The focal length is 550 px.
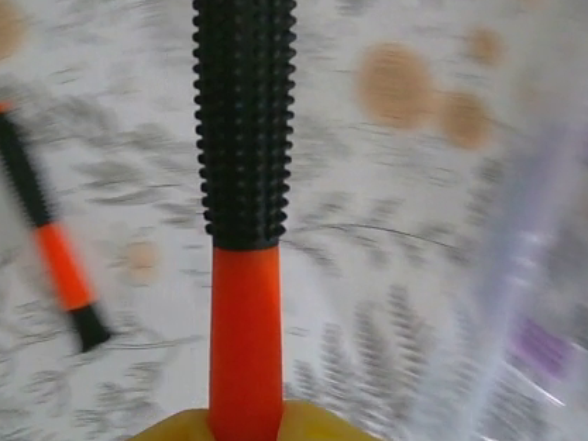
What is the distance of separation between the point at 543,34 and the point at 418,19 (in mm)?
76

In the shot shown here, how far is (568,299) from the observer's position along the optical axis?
11.70 inches

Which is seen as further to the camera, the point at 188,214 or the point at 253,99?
the point at 188,214

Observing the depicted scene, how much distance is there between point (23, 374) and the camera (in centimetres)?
19.3

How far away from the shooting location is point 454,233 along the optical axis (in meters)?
0.271

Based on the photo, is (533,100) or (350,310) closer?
(350,310)

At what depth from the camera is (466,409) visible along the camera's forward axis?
26.9cm

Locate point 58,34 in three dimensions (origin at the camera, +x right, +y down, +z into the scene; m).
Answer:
(-0.090, -0.071, 0.204)

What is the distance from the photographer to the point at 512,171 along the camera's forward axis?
11.28 inches

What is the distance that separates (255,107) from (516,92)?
9.89 inches

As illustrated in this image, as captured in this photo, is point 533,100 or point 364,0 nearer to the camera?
point 364,0

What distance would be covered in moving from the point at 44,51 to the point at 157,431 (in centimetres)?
17.2

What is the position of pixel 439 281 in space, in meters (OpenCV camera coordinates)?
(0.068, 0.029, 0.267)

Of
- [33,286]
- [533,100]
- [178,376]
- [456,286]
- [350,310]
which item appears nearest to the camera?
[33,286]

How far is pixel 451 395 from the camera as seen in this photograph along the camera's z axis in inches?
10.49

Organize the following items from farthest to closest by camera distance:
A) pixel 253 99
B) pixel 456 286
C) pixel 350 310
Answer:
pixel 456 286 → pixel 350 310 → pixel 253 99

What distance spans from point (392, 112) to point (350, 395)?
13.0 cm

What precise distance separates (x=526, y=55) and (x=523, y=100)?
0.077ft

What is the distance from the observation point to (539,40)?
0.975ft

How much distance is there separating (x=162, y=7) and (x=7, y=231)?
0.108 metres

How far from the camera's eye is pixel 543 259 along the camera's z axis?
0.956ft

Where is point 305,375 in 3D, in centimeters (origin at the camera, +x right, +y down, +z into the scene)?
(0.4, 6.7, 23.7)

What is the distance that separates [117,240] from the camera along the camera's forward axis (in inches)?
8.22
